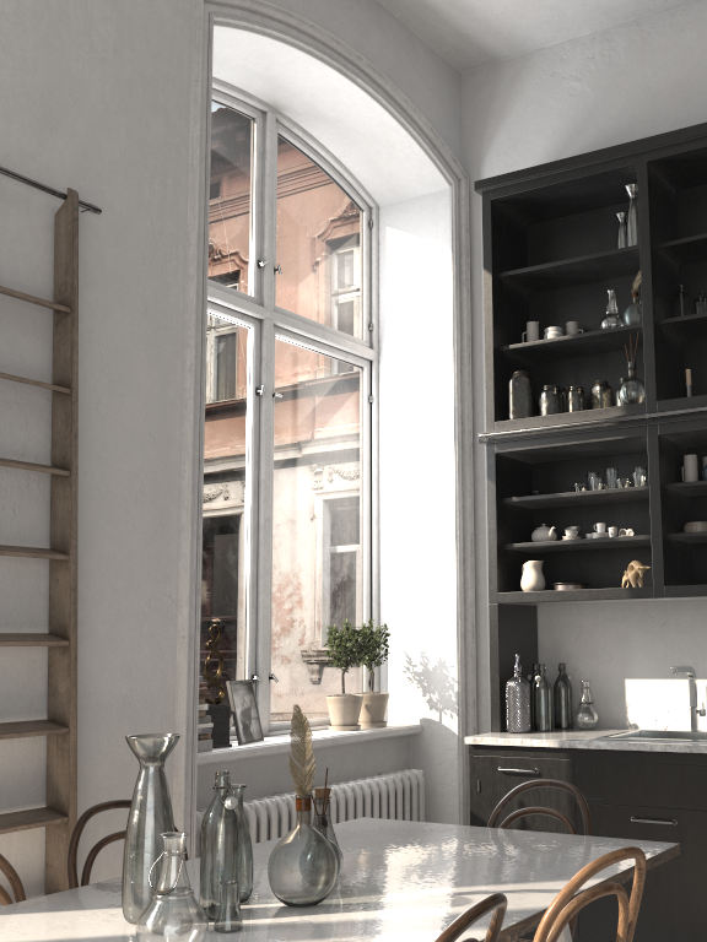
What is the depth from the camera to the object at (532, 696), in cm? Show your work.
Opposite edges: (533, 663), (533, 731)
Physical size across the line of sight ≈ 31.9 cm
Apparent size = 731 - 663 = 68 px
Focal length ≈ 1090 px
Depth = focal length · physical size / apparent size = 1090 · 31.9 / 68 = 511.3 cm
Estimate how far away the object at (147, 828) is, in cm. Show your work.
Opposite edges: (141, 734), (135, 924)
Physical size across the line of sight ≈ 40.8 cm
Apparent size = √((141 - 135)² + (924 - 734)²) = 190 px
Depth = focal length · physical size / apparent size = 1090 · 40.8 / 190 = 234.1 cm
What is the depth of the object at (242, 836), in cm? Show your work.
Opposite edges: (238, 784), (248, 900)
Physical size across the line of sight ≈ 26.7 cm
Apparent size = √((248 - 238)² + (900 - 784)²) = 116 px
Depth = focal length · physical size / apparent size = 1090 · 26.7 / 116 = 250.9 cm
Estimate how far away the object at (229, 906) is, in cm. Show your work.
Opposite edges: (224, 881), (229, 932)
Physical size across the line of sight ≈ 10.6 cm
Apparent size = √((229 - 224)² + (932 - 881)²) = 51 px
Depth = focal length · physical size / apparent size = 1090 · 10.6 / 51 = 226.5 cm
